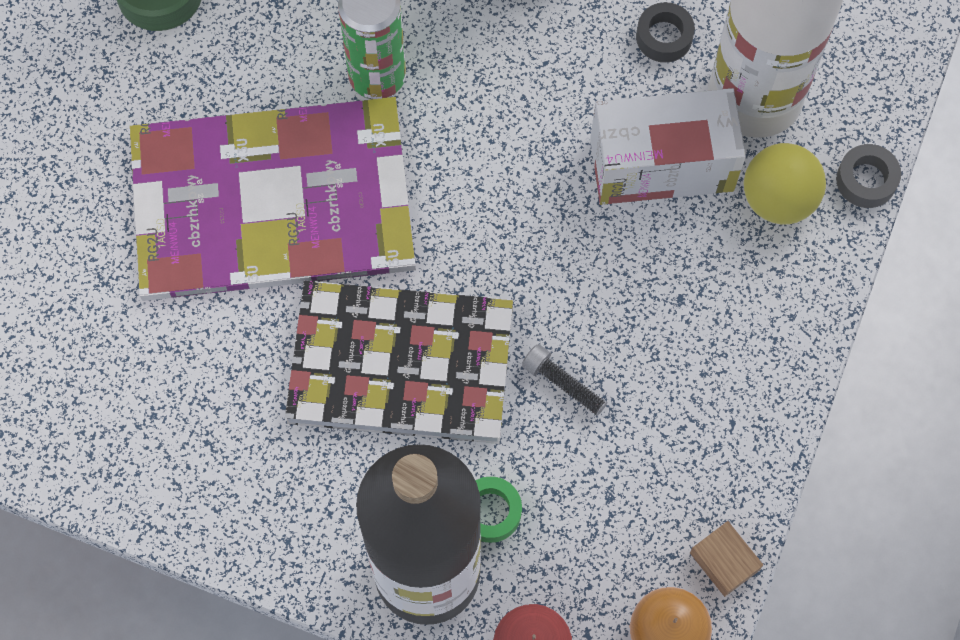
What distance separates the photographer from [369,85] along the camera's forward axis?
1.586 meters

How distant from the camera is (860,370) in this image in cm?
222.0

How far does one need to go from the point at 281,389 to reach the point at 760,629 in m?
0.834

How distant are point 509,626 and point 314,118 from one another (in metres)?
0.497

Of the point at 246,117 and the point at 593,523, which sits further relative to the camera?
the point at 246,117

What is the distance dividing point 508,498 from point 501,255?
0.741ft

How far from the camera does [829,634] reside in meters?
2.108

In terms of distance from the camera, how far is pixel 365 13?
1495mm

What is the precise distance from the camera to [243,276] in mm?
1544

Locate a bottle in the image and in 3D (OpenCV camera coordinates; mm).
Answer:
(422,532), at (-39, 145, 1212)

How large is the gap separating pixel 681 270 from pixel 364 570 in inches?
15.05

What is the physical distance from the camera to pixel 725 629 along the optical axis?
145.3 centimetres

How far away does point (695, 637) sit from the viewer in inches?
54.95

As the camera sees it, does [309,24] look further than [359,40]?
Yes

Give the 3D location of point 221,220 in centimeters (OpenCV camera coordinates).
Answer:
(-22.8, -8.8, 156.2)

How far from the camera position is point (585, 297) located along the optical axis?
5.090 feet

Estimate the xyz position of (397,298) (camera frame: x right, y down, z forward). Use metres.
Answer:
(-0.071, -0.019, 1.531)
